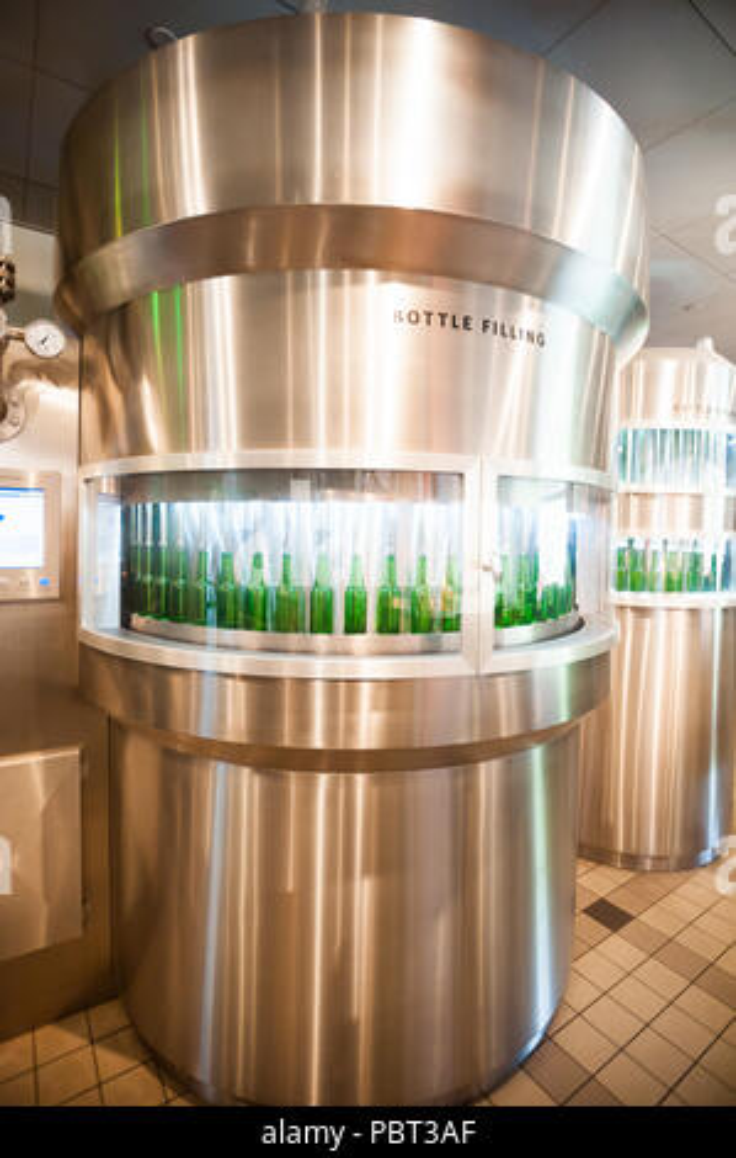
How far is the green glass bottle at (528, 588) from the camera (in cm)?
181.3
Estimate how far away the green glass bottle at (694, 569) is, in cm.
300.6
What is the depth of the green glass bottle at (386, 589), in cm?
158.4
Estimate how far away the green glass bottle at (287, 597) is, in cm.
157.7
